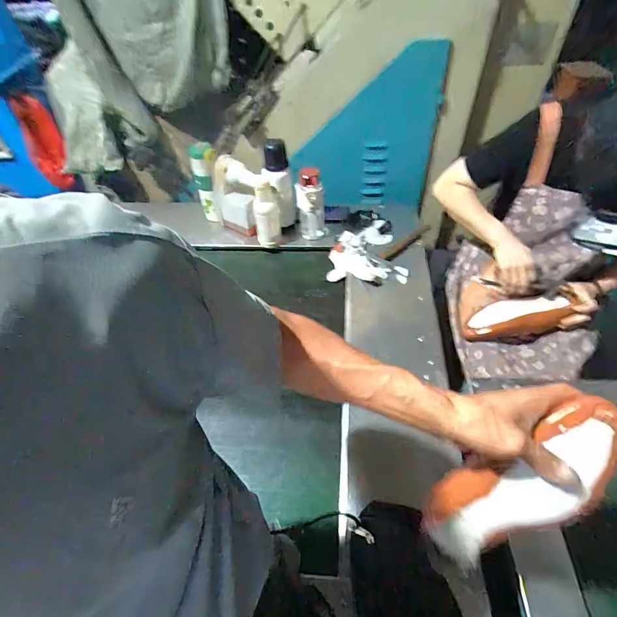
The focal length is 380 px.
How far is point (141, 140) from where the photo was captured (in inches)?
51.17

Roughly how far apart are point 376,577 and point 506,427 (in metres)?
0.341

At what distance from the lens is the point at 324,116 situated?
123.0cm

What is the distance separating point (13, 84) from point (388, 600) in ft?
8.255

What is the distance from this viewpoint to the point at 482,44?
1107 mm

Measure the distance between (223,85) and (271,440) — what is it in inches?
45.72

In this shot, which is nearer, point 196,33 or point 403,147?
point 196,33

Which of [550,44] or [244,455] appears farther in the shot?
[550,44]

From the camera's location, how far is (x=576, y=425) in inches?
14.67

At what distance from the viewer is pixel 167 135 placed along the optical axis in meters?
1.317

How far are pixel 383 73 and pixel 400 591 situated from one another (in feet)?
3.740

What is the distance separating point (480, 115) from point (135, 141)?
1.214m

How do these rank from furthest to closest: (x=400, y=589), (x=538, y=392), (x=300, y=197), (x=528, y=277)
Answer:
1. (x=300, y=197)
2. (x=528, y=277)
3. (x=400, y=589)
4. (x=538, y=392)

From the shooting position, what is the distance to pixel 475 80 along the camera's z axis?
48.19 inches

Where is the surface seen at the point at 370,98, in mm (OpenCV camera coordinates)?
(181, -614, 1101)

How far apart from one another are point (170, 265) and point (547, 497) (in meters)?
0.429

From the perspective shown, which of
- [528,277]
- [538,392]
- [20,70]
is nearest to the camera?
[538,392]

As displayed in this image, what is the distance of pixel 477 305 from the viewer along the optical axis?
0.983 m

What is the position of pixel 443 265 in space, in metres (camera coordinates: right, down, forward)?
(0.516, -0.164, 1.440)

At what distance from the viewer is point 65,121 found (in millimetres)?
1420

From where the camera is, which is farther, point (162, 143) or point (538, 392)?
point (162, 143)

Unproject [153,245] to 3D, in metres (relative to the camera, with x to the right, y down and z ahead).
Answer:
(-0.084, -0.034, 0.204)

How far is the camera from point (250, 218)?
1.069 metres
